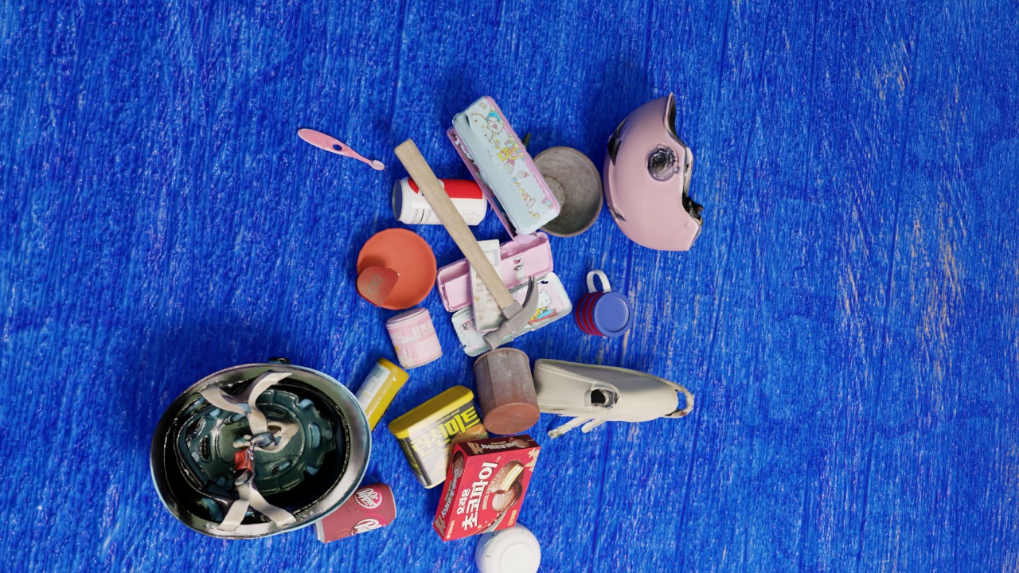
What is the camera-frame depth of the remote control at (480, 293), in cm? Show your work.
Opposite edges: (483, 240), (487, 332)
Actual span across the line of sight ≈ 14.2 cm
Apparent span = sqrt((487 - 483)^2 + (332 - 240)^2) = 92 px
Focal length ≈ 730 px
Depth = focal length * actual span / apparent span = 730 * 14.2 / 92 = 112.7 cm
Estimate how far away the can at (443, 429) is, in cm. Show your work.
Opposite edges: (406, 458), (479, 415)
Actual span across the line of sight ≈ 12.9 cm
Apparent span = sqrt((479 - 406)^2 + (458 - 415)^2) = 85 px
Depth = focal length * actual span / apparent span = 730 * 12.9 / 85 = 110.8 cm
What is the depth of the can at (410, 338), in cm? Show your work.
Opposite edges: (404, 311), (424, 365)
Actual span across the line of sight ≈ 8.6 cm
Apparent span = sqrt((424 - 404)^2 + (365 - 311)^2) = 58 px
Depth = focal length * actual span / apparent span = 730 * 8.6 / 58 = 108.2 cm
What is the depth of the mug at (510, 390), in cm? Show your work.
Opposite edges: (497, 348), (514, 433)
Actual span across the line of sight ≈ 13.5 cm
Apparent span = sqrt((514 - 497)^2 + (433 - 348)^2) = 87 px
Depth = focal length * actual span / apparent span = 730 * 13.5 / 87 = 113.3 cm
